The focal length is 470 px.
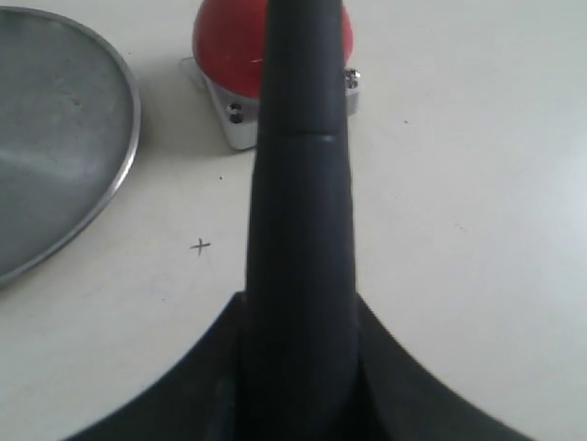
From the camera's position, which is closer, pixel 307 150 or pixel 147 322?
pixel 307 150

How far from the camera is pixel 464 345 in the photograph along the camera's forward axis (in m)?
0.232

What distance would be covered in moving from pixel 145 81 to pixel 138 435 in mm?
279

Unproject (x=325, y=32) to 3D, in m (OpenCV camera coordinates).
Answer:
(0.006, -0.036, 0.088)

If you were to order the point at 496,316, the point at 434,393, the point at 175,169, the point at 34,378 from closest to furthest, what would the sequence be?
the point at 434,393 < the point at 34,378 < the point at 496,316 < the point at 175,169

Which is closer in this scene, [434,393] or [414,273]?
[434,393]

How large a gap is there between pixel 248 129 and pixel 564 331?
0.194 metres

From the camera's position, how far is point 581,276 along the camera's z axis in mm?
251

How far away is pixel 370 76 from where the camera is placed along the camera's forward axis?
0.312 m

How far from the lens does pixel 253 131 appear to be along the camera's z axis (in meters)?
0.267

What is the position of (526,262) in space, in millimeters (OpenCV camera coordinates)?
(124, 22, 253)

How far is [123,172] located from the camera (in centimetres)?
24.9

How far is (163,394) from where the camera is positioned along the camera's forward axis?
70 millimetres

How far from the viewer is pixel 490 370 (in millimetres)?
227

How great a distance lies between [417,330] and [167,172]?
0.529ft

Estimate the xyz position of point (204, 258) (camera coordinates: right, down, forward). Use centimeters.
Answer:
(-4.7, 2.0, 24.7)

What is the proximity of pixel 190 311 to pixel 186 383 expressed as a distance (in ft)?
0.542

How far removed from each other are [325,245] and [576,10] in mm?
383

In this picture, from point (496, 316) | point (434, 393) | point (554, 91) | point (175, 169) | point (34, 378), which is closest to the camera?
point (434, 393)

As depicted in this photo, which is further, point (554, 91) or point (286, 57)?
point (554, 91)

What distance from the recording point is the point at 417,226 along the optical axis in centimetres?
26.1

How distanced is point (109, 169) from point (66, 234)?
0.145 ft

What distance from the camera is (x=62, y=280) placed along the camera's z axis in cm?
23.9
